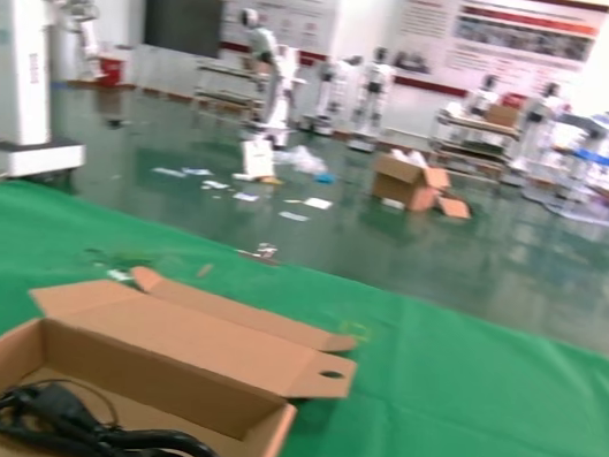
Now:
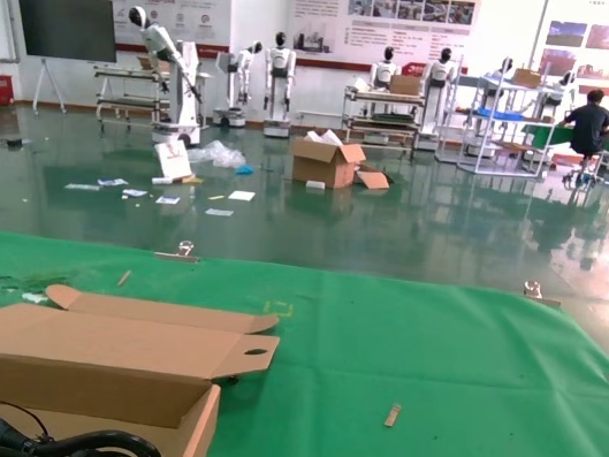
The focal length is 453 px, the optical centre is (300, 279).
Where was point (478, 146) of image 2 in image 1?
[570, 189]
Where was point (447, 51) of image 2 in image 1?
[552, 85]
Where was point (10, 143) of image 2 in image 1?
[112, 122]
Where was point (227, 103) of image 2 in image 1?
[316, 110]
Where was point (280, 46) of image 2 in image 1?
[379, 61]
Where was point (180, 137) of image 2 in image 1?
[267, 137]
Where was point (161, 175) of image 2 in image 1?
[243, 172]
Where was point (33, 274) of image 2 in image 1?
[121, 252]
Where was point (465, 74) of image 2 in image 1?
[568, 112]
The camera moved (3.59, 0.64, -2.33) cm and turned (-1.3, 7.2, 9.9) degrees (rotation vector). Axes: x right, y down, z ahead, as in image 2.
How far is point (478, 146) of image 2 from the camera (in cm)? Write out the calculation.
In image 1: (570, 189)
Lens distortion: small
Without the rotation = (570, 189) rotated by (1.3, -7.2, -9.9) degrees = (481, 146)
Disparity in x = 481 - 478 = 3 px, too small to triangulate
Depth ≈ 539.7 cm
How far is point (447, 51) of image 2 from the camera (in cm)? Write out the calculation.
In image 1: (552, 85)
Lens distortion: small
Without the rotation = (552, 85) rotated by (1.3, -7.2, -9.9) degrees = (449, 50)
Disparity in x = 449 - 447 = 2 px, too small to triangulate
Depth ≈ 512.3 cm
